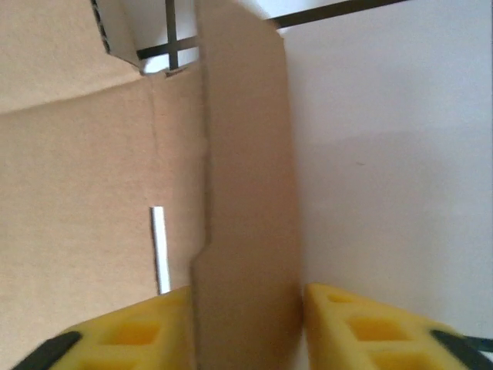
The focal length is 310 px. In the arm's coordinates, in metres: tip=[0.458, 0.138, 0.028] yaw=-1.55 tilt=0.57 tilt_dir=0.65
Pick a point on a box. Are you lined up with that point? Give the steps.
Box: pixel (105, 142)
Where the gripper would land: (253, 300)
Offset right in the image ~ -0.070 m
Offset up in the image ~ 0.054 m
Image right, in the arm's axes = (cos(yaw), sin(yaw)) = (cos(-1.55), sin(-1.55)) = (0.021, -1.000)
Image up, in the arm's axes = (-sin(yaw), cos(yaw)) = (1.000, 0.021)
Move = offset right * image right + offset up * image up = -0.070 * (0.021, -1.000) + 0.054 * (1.000, 0.021) = (0.053, 0.071) m
Target = tip + move = (0.458, 0.138) + (0.053, 0.071) = (0.511, 0.209) m
Length of the move = sqrt(0.053**2 + 0.071**2) = 0.089 m
Lined up (within 0.02 m)? 0.089 >= 0.02, so no
